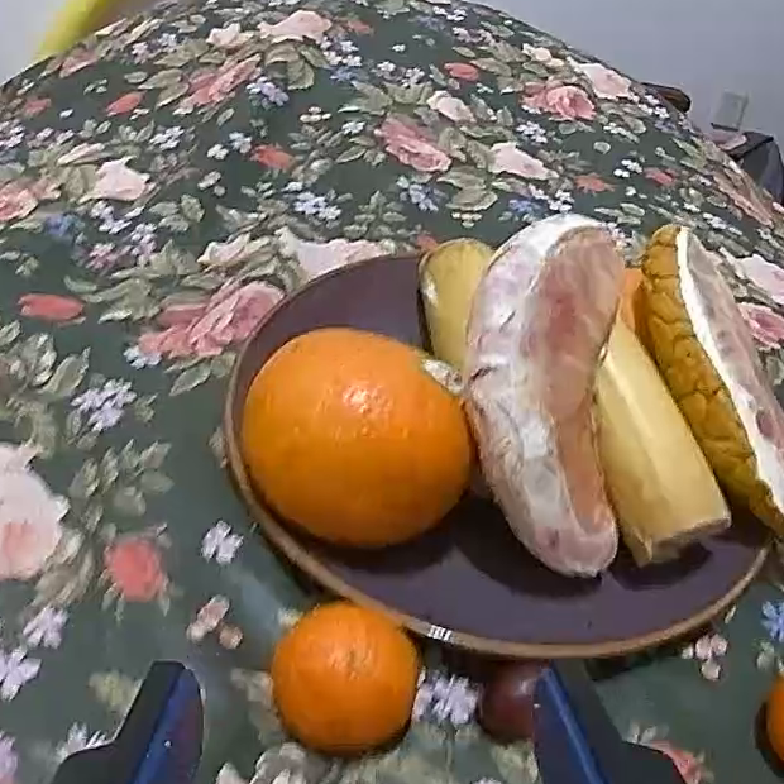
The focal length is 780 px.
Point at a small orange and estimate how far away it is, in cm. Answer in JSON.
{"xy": [344, 669], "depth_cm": 18.0}
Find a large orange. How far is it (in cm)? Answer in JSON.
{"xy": [358, 447], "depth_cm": 19.8}
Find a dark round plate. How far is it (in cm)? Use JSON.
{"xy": [464, 583], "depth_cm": 22.9}
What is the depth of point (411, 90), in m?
0.486
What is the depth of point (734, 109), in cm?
155.6
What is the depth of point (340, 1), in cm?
53.9
